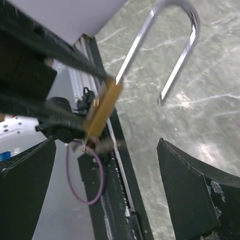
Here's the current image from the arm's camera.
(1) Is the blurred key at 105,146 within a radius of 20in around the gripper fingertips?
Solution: yes
